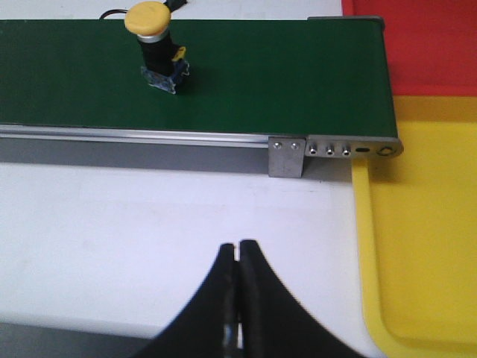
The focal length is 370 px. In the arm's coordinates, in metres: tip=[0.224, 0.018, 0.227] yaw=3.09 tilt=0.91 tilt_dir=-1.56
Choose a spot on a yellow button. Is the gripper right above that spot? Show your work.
Yellow button: at (147, 18)
Going straight down, the gripper lands at: (268, 347)
Offset right in the picture ≈ -0.080 m
Offset up in the picture ≈ 0.230 m
Picture right, in the arm's axes = (cos(yaw), sin(yaw)) = (cos(3.09), sin(3.09)) = (-0.999, 0.052)
Picture up, in the arm's axes = (-sin(yaw), cos(yaw)) = (-0.052, -0.999)
Move = offset right · picture right + offset up · picture up = -0.080 · (-0.999, 0.052) + 0.230 · (-0.052, -0.999) = (0.068, -0.234) m
Target = tip + move = (0.224, 0.018) + (0.068, -0.234) = (0.292, -0.216) m
Distance to move = √(0.068² + (-0.234)²) = 0.244 m
Lined up (within 0.02 m)? 0.244 ≥ 0.02, so no
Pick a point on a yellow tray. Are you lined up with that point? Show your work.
Yellow tray: at (416, 198)
Going straight down, the gripper lands at: (268, 347)
Offset right in the picture ≈ 0.149 m
Offset up in the picture ≈ 0.127 m
Picture right, in the arm's axes = (cos(yaw), sin(yaw)) = (cos(3.09), sin(3.09)) = (-0.999, 0.052)
Picture up, in the arm's axes = (-sin(yaw), cos(yaw)) = (-0.052, -0.999)
Move = offset right · picture right + offset up · picture up = 0.149 · (-0.999, 0.052) + 0.127 · (-0.052, -0.999) = (-0.155, -0.119) m
Target = tip + move = (0.224, 0.018) + (-0.155, -0.119) = (0.069, -0.101) m
Distance to move = √((-0.155)² + (-0.119)²) = 0.195 m
Lined up (within 0.02 m)? 0.195 ≥ 0.02, so no
